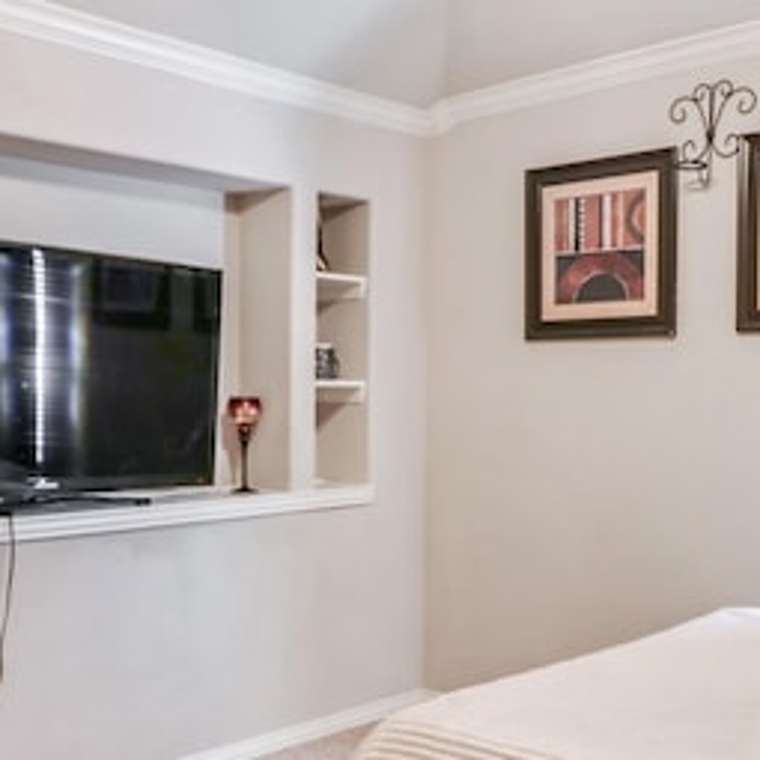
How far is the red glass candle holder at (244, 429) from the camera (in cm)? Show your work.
Endpoints: (244, 395), (244, 494)
Actual span: about 36.2 cm
Span in the image = 494 - 395 = 99 px
Focal length: about 1090 px
Distance = focal length * actual span / span in the image = 1090 * 36.2 / 99 = 398.6 cm
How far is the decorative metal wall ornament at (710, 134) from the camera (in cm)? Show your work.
Endpoints: (703, 81), (703, 189)
Actual span: about 36.3 cm
Span in the image = 189 - 81 = 108 px
Distance = focal length * actual span / span in the image = 1090 * 36.3 / 108 = 366.4 cm
